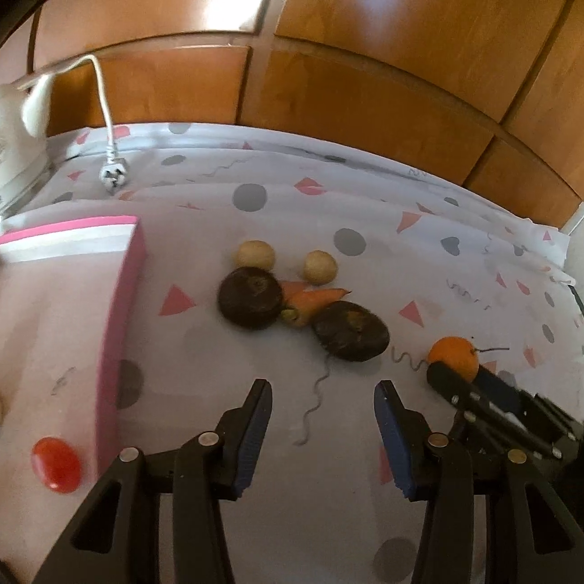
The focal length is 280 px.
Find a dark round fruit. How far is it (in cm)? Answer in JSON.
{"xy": [250, 297], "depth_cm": 16.0}
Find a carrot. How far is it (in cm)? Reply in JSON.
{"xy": [305, 303], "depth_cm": 17.7}
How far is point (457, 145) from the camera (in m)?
0.347
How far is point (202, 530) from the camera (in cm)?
4.3
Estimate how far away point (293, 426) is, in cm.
14.3
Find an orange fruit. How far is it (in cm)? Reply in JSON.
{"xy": [455, 351], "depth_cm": 17.8}
